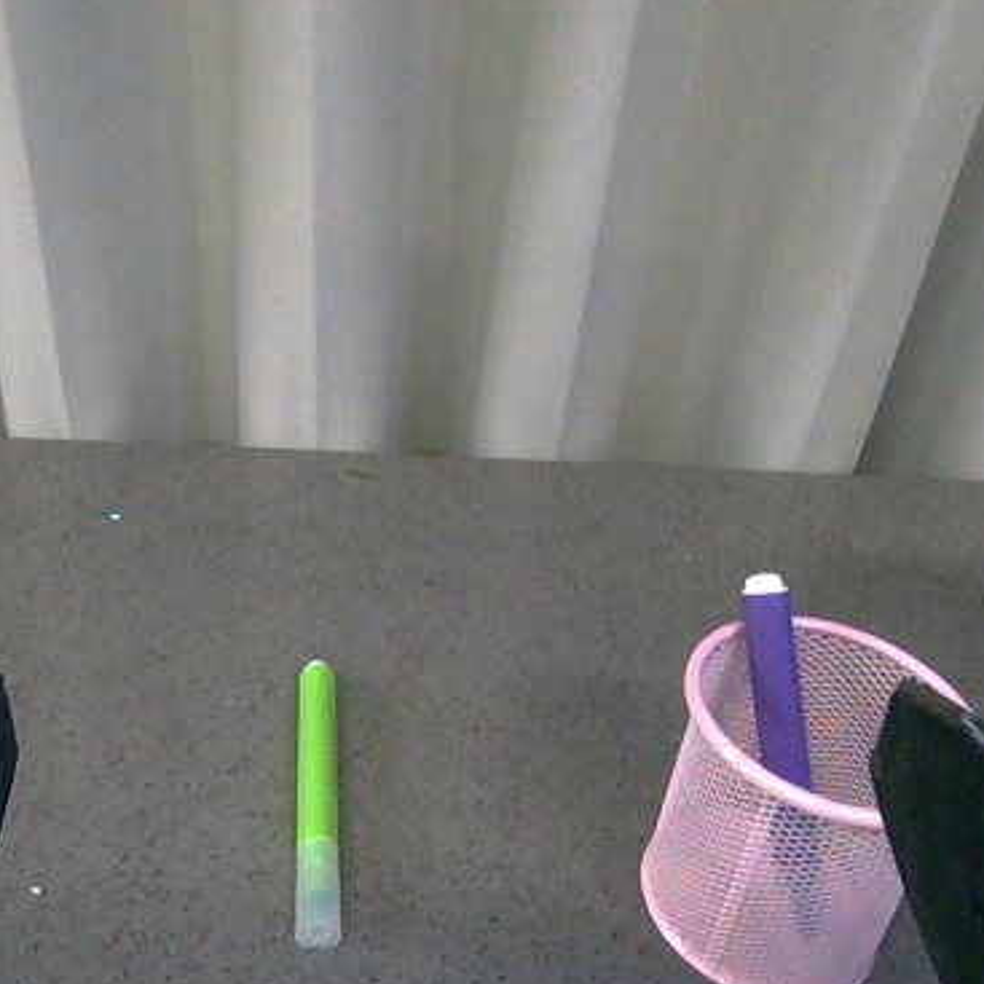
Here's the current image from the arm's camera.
How big is the sideways gap from the hand to the purple pen at pixel [770, 636], and which way (cm)? Answer: Right by 13.4 cm.
how far the green marker at pixel [317, 690] from gripper fingers
(Unit: cm) Answer: ~36.4 cm.
What's the forward offset of the purple pen at pixel [770, 636] from the fingertips along the tool axis (cm)? Answer: ~20.4 cm.
